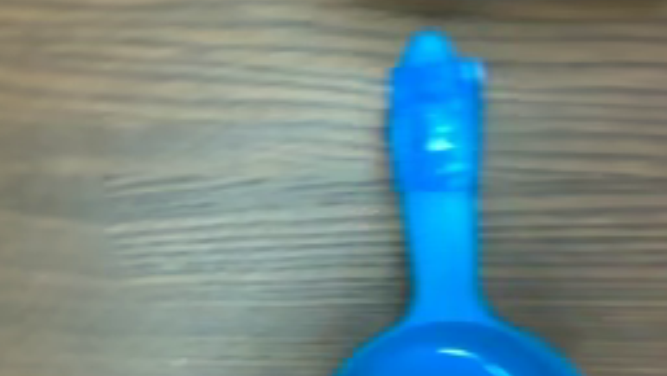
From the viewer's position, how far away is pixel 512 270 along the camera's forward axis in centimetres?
31.2

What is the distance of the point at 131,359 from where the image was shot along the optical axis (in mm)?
308

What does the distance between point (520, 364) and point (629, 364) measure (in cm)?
5.2

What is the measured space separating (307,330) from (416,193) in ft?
0.25

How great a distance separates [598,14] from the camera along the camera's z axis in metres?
0.32

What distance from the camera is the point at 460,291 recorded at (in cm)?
26.2

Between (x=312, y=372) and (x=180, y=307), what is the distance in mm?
53

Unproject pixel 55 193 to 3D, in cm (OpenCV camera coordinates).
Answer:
(-10.7, 0.2, 31.1)

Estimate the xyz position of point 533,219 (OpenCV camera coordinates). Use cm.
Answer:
(6.8, 1.1, 31.3)

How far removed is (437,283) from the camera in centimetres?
26.2

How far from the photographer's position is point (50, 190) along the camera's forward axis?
311mm

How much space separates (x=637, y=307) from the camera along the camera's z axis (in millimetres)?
311

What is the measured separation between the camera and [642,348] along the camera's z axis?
1.018ft

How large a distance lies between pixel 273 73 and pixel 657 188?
0.14m

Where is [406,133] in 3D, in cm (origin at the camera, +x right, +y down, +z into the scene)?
(2.1, -1.7, 26.2)

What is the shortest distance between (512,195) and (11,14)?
0.661ft

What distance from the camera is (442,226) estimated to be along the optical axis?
260 mm

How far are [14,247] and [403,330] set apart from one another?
0.15 metres
